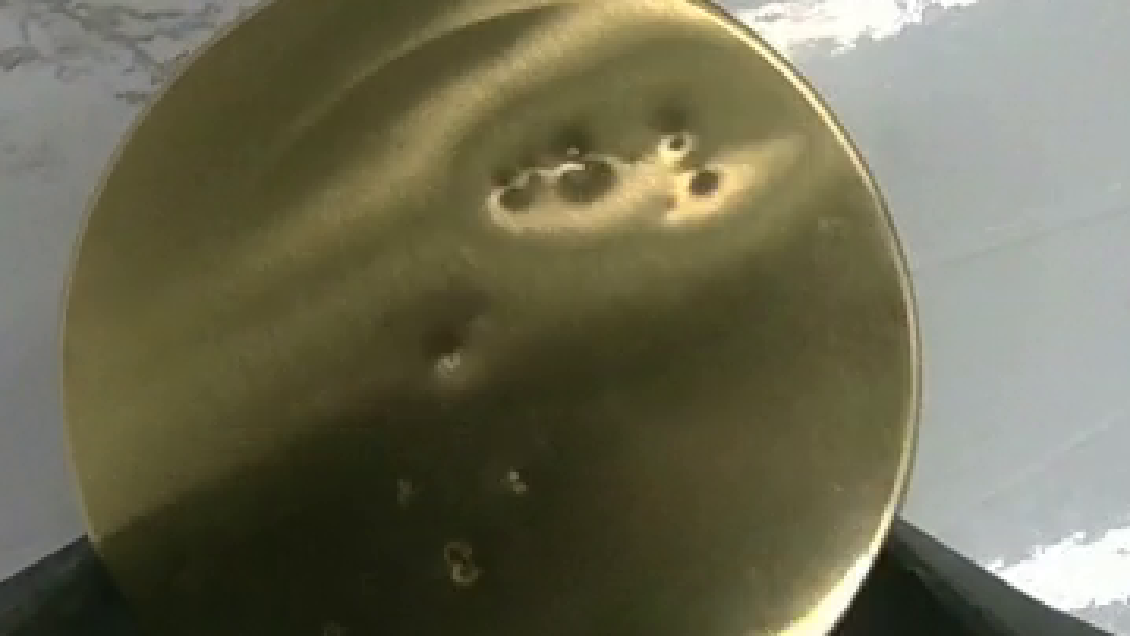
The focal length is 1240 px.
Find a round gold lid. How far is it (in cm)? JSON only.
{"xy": [492, 379], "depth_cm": 11.0}
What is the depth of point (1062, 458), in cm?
17.5
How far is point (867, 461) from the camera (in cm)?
10.9
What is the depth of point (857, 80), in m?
0.18
